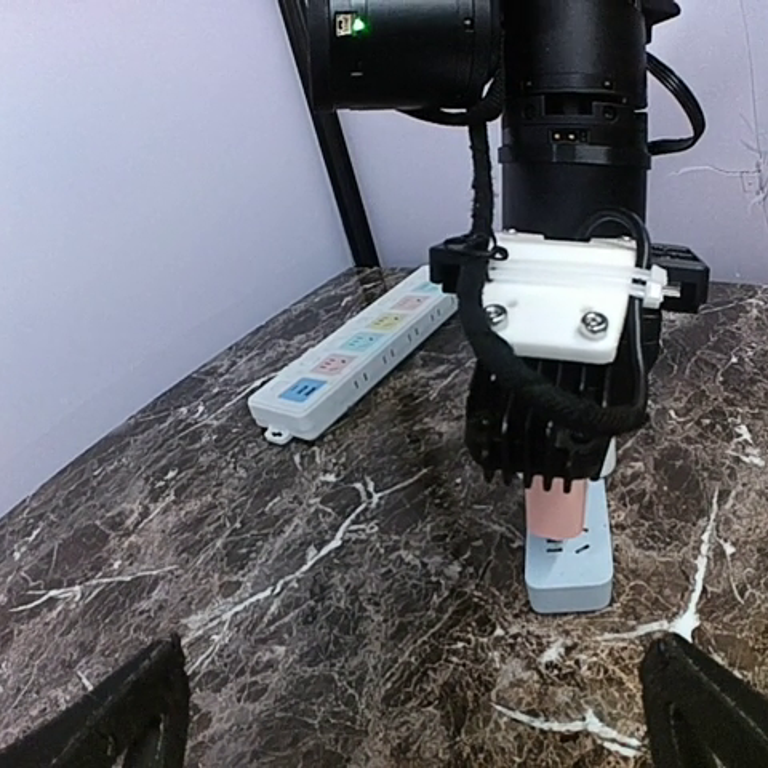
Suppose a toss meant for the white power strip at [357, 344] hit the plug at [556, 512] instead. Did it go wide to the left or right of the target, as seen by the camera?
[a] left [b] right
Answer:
[b]
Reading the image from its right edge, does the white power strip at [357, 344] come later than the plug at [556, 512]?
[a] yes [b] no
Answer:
[a]
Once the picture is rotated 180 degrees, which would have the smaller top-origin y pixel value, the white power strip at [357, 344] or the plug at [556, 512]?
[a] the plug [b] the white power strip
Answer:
[a]
